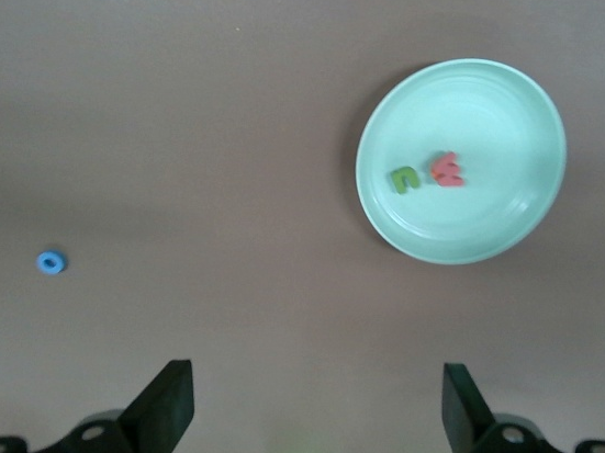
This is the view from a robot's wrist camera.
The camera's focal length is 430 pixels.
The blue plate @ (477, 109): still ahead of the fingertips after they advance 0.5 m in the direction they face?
No.
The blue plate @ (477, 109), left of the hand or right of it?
Right.
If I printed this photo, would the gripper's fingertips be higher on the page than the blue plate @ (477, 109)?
No.
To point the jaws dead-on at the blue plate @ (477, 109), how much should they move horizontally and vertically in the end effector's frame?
Right by 0.133 m, up by 0.134 m.
